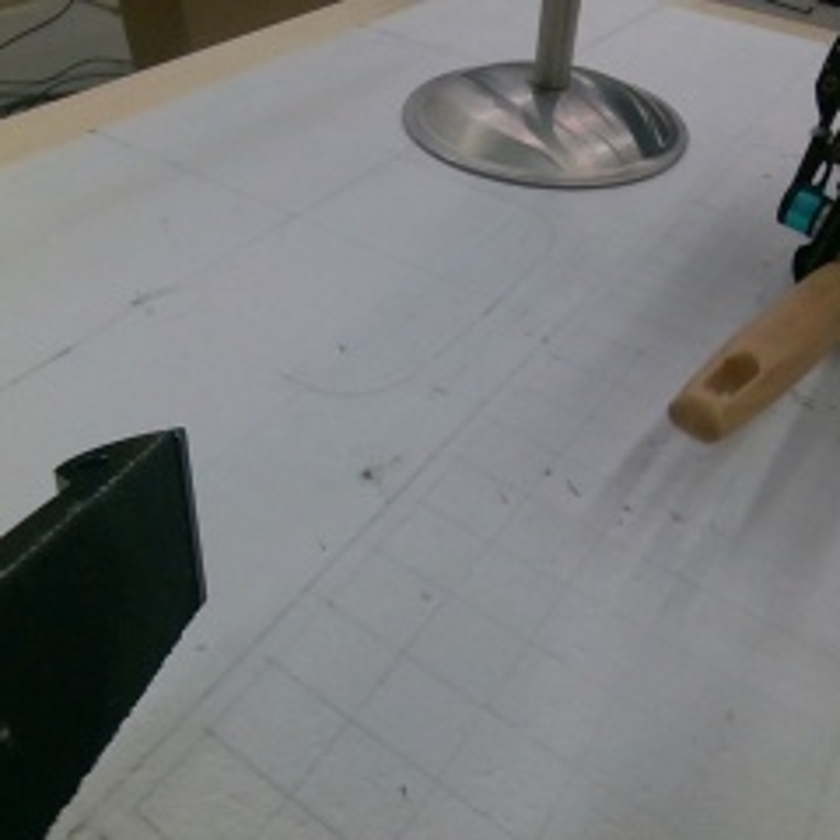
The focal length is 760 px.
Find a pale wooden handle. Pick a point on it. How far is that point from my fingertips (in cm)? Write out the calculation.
Where the fingertips would meet: at (551, 470), depth ≈ 11.4 cm
Pale wooden handle: at (782, 341), depth ≈ 23.2 cm
Ahead = object depth - fingertip depth = 23.2 - 11.4 = 11.8 cm
Right of the fingertips ≈ 8.1 cm
Down from the fingertips ≈ -3.2 cm
Total distance = √(ahead² + right² + down²) = √(11.8² + 8.1² + (-3.2)²) = 14.7 cm
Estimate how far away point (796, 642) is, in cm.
19.1
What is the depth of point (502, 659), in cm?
18.3
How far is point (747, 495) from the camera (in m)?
0.225
